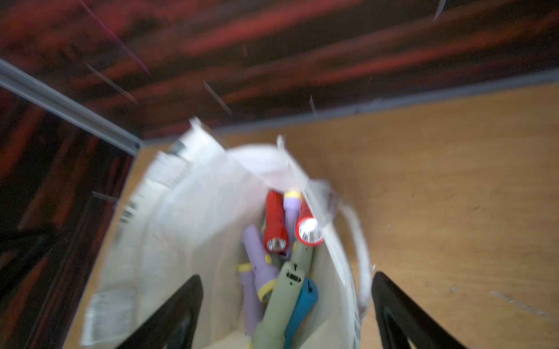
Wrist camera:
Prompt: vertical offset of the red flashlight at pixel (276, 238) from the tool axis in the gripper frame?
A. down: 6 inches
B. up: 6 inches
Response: A. down: 6 inches

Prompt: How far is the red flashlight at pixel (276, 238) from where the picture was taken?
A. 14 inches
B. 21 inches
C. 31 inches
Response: A. 14 inches

